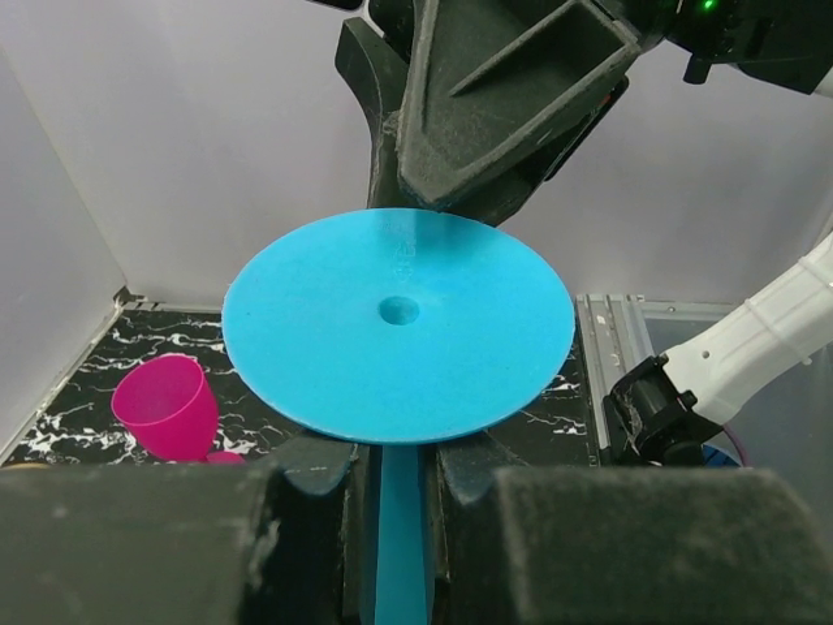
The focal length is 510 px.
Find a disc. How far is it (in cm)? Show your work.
Pixel: (385, 326)
Edges: (223, 326), (573, 326)
Span in the image = 573 − 223 = 350 px
Real span ≈ 7.2 cm
Distance from the camera = focal length × real span / span in the image = 510 × 7.2 / 350 = 10.5 cm
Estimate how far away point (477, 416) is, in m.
0.089
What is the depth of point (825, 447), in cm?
55.6
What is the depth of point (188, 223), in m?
0.752
